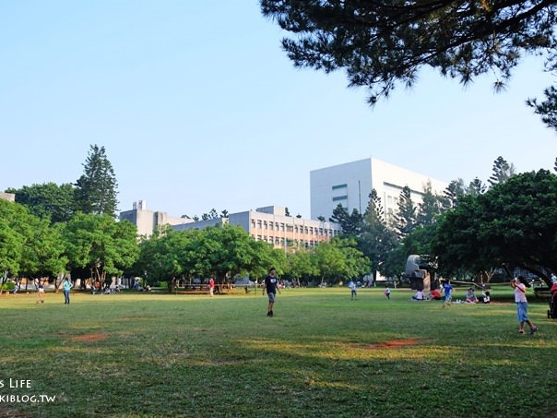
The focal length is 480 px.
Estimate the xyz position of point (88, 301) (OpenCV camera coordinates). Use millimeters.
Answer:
(-12580, 6125, 31691)

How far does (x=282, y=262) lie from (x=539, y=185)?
33143 millimetres

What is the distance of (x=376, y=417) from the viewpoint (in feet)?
16.5

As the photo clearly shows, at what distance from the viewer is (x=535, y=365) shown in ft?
25.2

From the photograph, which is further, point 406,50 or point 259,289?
point 259,289

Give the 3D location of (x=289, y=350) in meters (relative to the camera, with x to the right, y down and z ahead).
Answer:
(0.20, 2.70, 9.22)

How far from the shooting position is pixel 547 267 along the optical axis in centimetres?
2753

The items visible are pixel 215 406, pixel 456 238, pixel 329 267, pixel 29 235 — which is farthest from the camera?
pixel 329 267

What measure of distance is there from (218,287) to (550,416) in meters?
46.5

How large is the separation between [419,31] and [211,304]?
20327 millimetres

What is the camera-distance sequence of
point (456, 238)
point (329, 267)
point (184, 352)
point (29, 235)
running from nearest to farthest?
point (184, 352) → point (456, 238) → point (29, 235) → point (329, 267)

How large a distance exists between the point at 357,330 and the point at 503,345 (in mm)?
3624

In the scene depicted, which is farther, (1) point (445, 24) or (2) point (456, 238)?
(2) point (456, 238)

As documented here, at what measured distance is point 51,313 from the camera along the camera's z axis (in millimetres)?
19791

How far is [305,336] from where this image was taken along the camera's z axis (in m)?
11.3

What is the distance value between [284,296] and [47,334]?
27348 mm

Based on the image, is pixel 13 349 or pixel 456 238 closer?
pixel 13 349

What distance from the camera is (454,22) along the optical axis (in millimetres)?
9500

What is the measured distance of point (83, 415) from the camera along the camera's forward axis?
5.10m

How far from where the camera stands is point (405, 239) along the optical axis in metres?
61.5

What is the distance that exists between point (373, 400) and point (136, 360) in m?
4.40

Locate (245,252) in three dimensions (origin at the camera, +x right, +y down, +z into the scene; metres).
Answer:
(-3.20, 4.23, 46.79)

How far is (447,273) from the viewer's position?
30.4m
